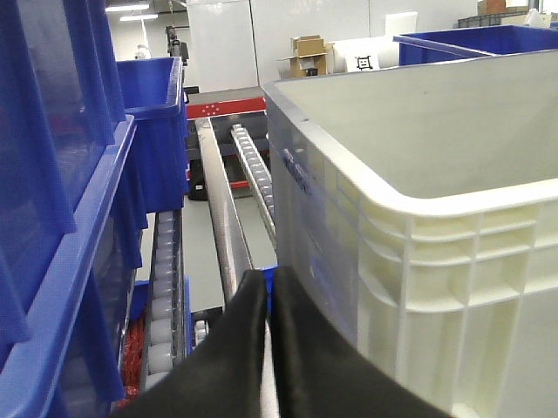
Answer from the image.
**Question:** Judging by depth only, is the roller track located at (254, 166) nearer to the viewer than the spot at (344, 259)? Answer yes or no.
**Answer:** No.

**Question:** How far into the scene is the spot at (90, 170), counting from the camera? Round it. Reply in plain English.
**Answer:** Somewhere near 36 centimeters.

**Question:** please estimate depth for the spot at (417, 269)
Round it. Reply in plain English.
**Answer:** 19 centimeters.

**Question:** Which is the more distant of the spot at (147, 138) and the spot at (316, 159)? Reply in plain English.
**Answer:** It would be the spot at (147, 138).

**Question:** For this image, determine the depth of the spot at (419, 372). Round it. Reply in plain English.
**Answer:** Maybe 21 centimeters.

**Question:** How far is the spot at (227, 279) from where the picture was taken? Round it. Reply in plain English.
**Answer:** The depth is 51 centimeters.

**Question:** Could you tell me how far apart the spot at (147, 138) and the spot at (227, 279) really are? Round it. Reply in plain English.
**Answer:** It comes to 23 centimeters.

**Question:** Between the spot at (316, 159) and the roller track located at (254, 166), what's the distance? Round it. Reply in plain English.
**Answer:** ~60 centimeters

